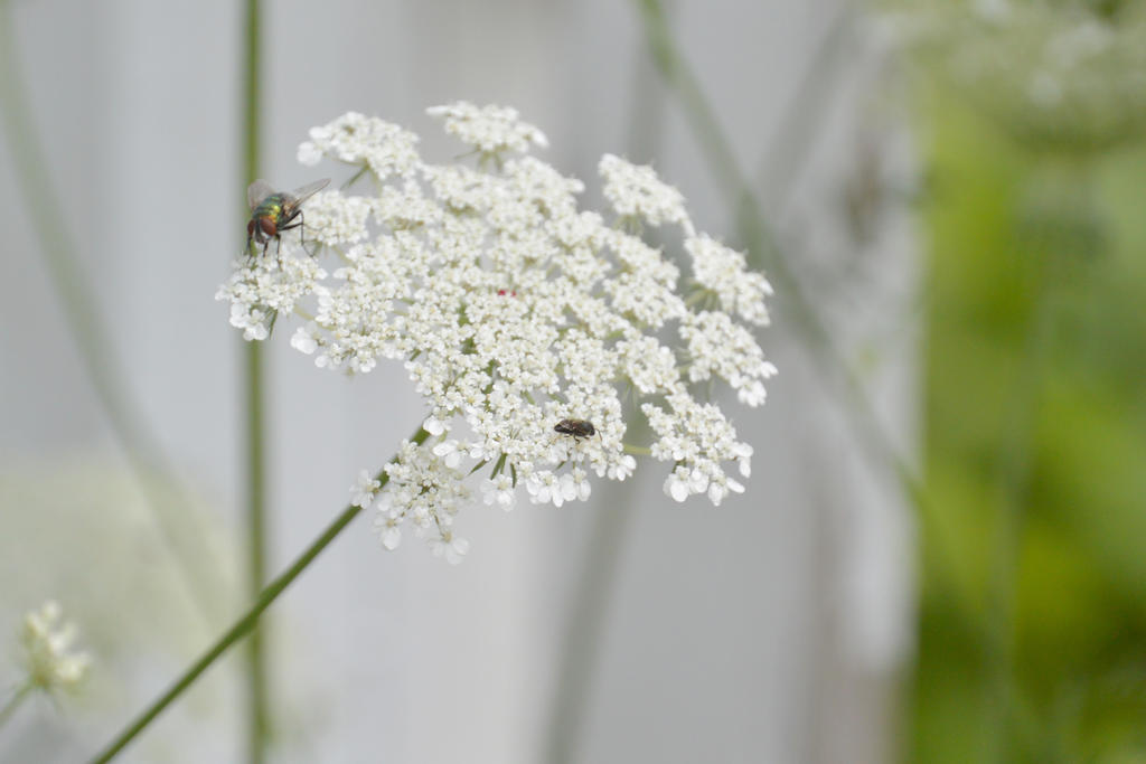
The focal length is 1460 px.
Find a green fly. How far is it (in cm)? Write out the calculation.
Pixel: (275, 211)
Edges: (246, 238), (328, 178)
Size in pixels = sqrt((328 - 246)**2 + (238 - 178)**2) = 102 px
Real size ~ 1.0 cm
Depth = focal length * real size / size in pixels = 1460 * 1.0 / 102 = 14.3 cm
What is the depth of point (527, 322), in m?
0.14
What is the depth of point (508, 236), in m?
0.14
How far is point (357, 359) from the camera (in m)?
0.14
